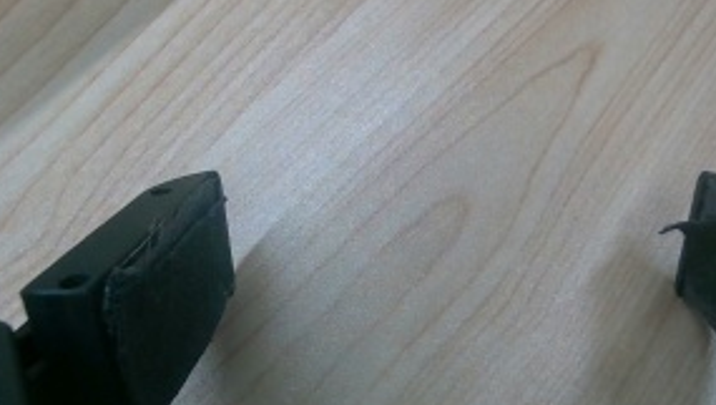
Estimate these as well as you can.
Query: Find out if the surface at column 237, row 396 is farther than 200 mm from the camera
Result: No.
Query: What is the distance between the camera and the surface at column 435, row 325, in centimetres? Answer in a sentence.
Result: The camera sees the surface at column 435, row 325 at a depth of 9.6 cm.
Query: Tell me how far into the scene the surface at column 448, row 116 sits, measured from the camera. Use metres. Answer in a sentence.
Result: The surface at column 448, row 116 has a depth from the camera of 0.114 m.
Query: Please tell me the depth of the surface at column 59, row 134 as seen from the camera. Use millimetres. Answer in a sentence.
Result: In this image, the depth of the surface at column 59, row 134 is roughly 121 mm.
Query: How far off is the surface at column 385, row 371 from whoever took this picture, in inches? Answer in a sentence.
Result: The z-distance from the camera to the surface at column 385, row 371 is 3.7 in.
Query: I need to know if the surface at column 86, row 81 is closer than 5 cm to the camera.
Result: No.
